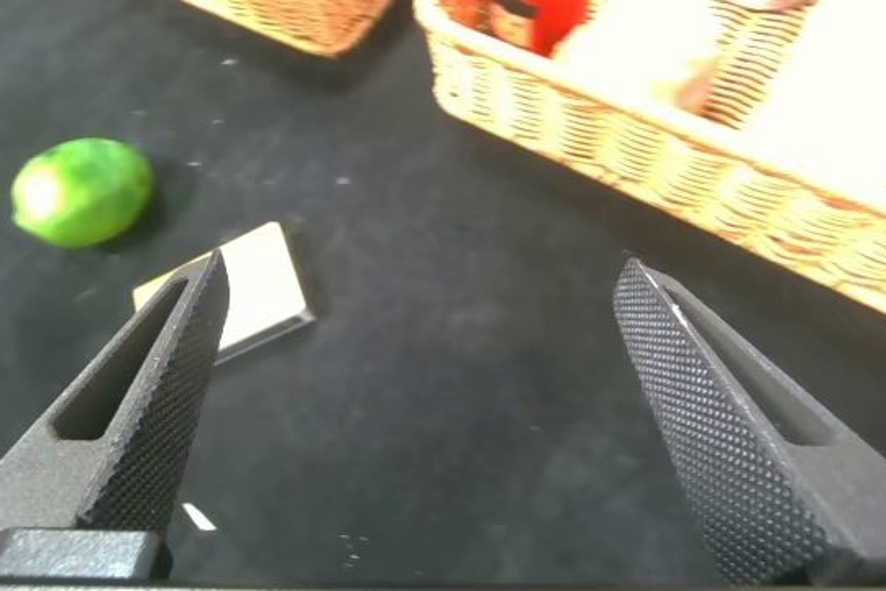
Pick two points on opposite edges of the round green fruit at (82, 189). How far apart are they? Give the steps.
Actual span ~ 6.5 cm
Opposite edges: (82, 140), (82, 245)
Span in pixels = 245 - 140 = 105 px
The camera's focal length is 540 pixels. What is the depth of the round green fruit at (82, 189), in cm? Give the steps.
Distance = focal length * actual span / span in pixels = 540 * 6.5 / 105 = 33.4 cm
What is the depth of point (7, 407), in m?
0.334
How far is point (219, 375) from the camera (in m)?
0.307
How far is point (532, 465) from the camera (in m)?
0.246
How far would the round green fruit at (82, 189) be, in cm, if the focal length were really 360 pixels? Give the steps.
Distance = focal length * actual span / span in pixels = 360 * 6.5 / 105 = 22.3 cm
